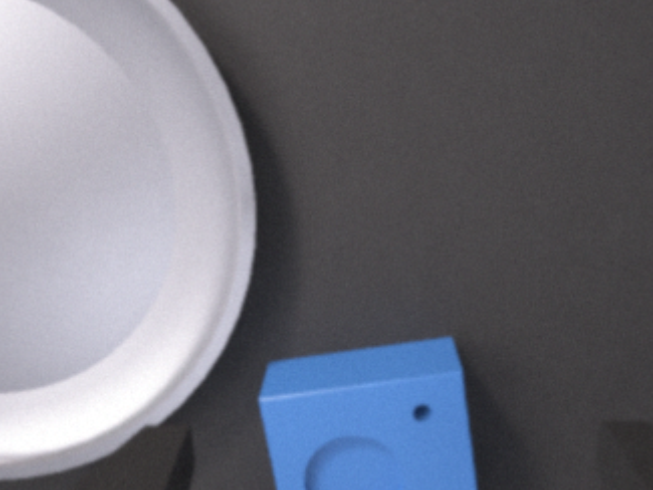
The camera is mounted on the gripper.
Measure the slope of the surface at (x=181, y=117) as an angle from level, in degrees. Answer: 17°
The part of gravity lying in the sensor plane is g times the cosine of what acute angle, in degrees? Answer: 74°
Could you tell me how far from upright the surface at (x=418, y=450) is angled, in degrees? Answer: 90°
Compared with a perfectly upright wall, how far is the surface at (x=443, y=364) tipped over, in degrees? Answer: 1°
